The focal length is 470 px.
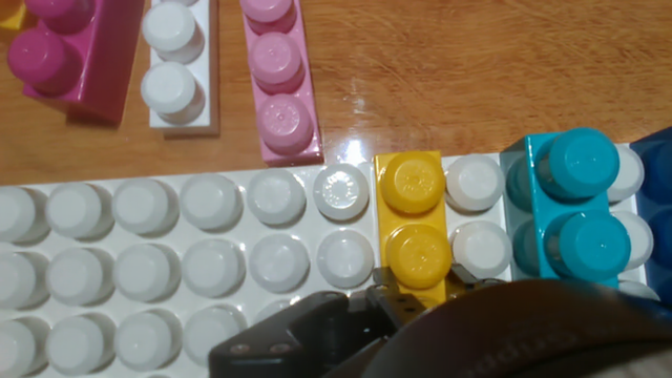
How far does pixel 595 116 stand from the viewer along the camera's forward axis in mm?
257

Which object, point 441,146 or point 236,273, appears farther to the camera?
point 441,146

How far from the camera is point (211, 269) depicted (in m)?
0.221

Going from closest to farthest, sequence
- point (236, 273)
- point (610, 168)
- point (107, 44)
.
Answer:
point (610, 168), point (236, 273), point (107, 44)

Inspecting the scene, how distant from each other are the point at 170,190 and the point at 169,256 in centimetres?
3.2

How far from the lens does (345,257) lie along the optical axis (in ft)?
0.713

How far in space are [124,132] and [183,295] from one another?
10.3 cm

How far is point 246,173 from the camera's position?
0.771 feet

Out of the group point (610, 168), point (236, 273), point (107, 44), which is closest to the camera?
point (610, 168)

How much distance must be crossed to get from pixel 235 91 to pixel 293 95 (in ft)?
0.134

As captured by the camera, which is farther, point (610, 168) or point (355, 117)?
point (355, 117)

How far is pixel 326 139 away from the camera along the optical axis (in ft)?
0.859

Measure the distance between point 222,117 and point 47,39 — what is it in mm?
88

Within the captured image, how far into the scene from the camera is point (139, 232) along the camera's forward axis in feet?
0.736

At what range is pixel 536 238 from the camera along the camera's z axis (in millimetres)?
196

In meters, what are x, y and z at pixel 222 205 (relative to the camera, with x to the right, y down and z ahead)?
(-0.057, 0.007, 0.223)

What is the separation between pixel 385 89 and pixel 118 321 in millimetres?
181

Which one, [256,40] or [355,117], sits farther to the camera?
[355,117]

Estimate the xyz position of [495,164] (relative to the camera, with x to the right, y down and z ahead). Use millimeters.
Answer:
(70, -12, 219)

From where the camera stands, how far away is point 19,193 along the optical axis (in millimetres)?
227

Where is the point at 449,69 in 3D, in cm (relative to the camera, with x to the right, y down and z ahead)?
(5.9, -6.7, 26.4)

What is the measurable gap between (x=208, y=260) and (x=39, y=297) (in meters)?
0.084

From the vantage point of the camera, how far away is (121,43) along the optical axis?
0.258 metres
